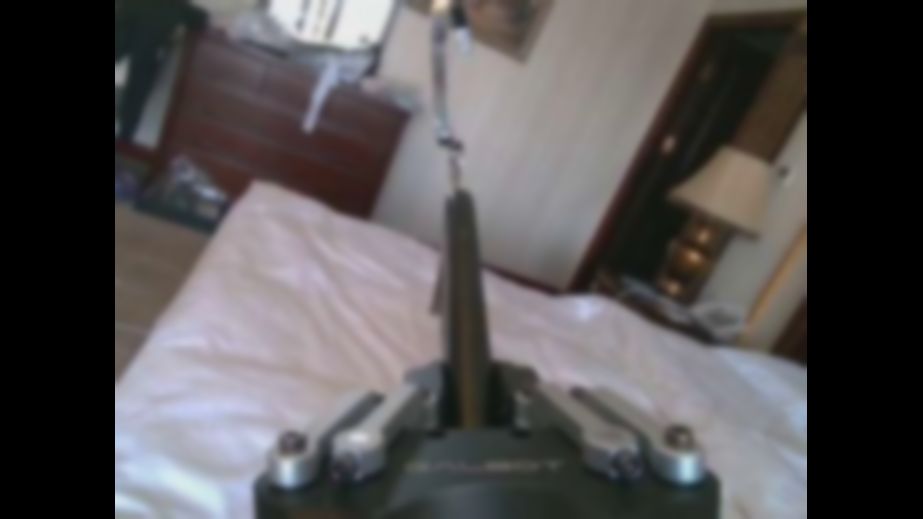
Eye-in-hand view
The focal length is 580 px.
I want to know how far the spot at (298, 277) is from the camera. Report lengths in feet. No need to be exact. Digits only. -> 4
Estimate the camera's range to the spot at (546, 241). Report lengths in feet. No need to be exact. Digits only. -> 13
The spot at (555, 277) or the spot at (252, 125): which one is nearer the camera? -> spot at (252, 125)
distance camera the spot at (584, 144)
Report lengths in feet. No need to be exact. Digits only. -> 13
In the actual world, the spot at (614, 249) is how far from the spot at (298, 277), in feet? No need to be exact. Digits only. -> 10
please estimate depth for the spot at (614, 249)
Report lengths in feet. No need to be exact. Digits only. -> 13
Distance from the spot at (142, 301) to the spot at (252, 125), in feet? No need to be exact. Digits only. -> 4
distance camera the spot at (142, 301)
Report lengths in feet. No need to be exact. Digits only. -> 6
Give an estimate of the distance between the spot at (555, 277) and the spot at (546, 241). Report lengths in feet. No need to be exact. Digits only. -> 1
